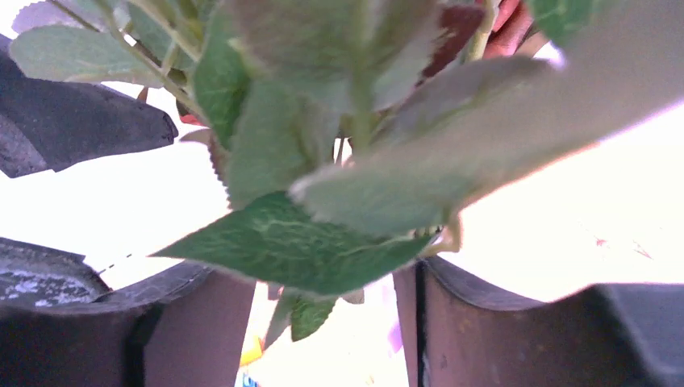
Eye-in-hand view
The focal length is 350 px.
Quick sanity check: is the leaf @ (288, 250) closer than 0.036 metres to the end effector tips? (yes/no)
no
